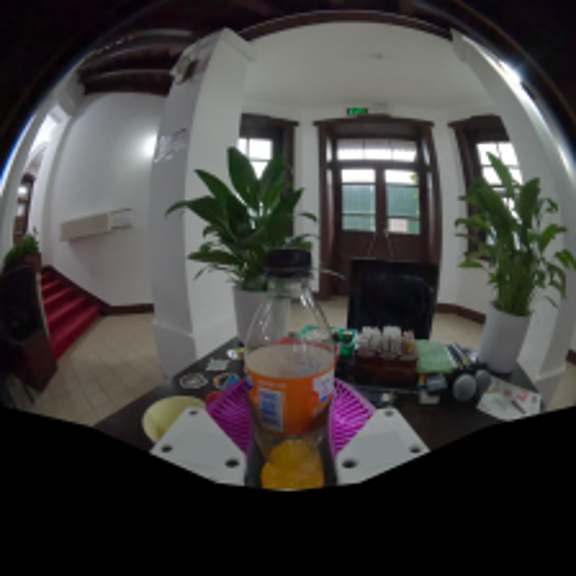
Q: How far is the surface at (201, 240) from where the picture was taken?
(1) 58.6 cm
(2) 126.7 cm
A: 2
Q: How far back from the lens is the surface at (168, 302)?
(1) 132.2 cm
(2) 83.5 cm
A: 1
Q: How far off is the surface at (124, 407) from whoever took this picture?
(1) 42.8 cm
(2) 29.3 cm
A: 2
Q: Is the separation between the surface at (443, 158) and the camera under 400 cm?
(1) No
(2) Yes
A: 2
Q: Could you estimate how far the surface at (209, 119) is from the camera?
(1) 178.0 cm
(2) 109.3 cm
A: 2
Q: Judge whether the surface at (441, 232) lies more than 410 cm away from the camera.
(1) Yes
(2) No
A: 2
